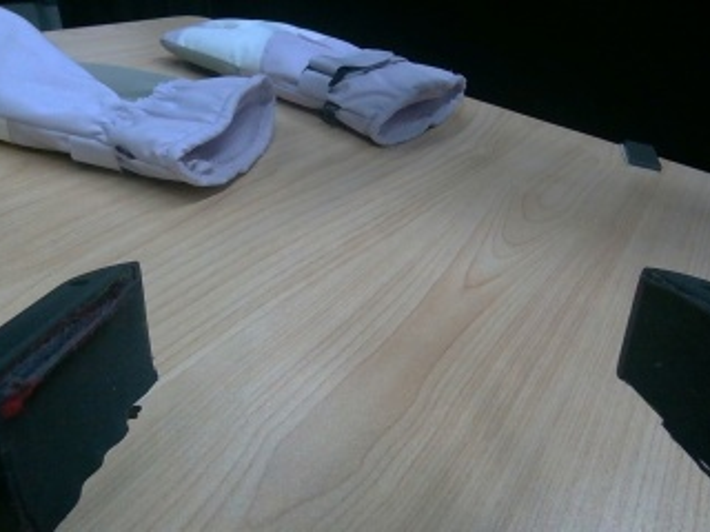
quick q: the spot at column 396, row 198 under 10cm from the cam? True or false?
False.
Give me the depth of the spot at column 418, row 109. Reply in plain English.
Approximately 33.8cm.
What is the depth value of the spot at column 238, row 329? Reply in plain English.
The camera is 17.4cm from the spot at column 238, row 329.
